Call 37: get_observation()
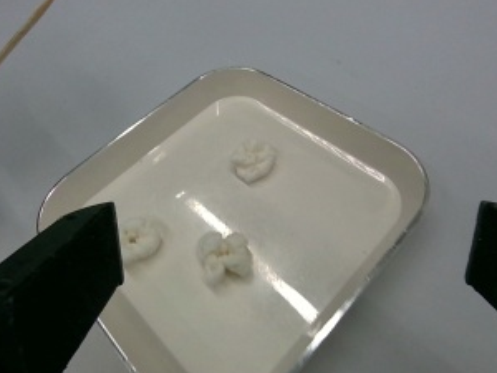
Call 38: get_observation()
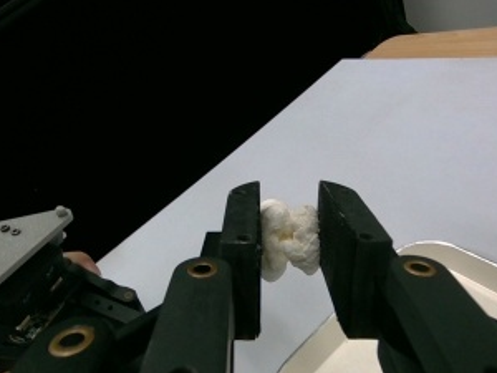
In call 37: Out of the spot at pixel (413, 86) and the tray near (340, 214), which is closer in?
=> The tray near (340, 214).
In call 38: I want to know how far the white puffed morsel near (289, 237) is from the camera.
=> 9.5 centimetres.
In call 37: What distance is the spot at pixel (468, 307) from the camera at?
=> 14.3 centimetres.
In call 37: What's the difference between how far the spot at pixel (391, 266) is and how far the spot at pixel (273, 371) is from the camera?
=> 2.2 centimetres.
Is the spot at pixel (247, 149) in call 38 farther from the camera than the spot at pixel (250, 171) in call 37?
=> Yep.
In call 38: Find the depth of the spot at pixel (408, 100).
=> 38.6 centimetres.
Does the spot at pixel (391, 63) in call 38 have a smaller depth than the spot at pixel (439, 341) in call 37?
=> Nope.
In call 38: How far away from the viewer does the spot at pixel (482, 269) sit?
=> 19.5 centimetres.
